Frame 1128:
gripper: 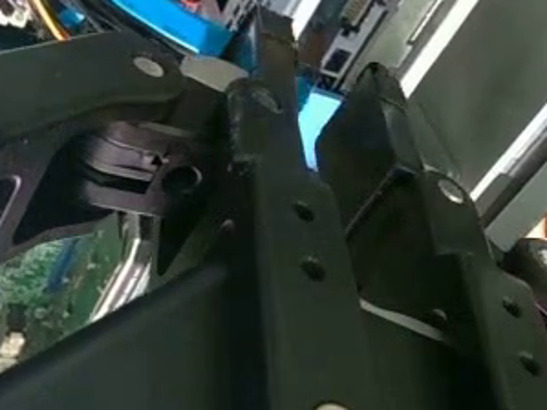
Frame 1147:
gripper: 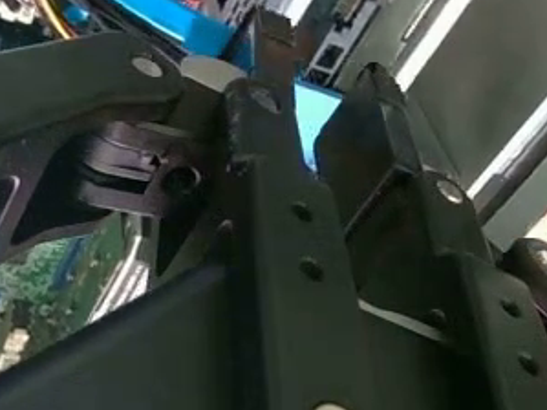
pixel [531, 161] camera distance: 8.8 inches
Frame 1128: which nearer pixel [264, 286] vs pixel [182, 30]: Pixel [264, 286]
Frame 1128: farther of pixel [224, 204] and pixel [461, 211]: Pixel [461, 211]
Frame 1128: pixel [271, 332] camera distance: 3.0 inches
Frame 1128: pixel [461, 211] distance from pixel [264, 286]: 2.1 inches
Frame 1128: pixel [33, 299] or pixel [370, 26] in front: Pixel [370, 26]
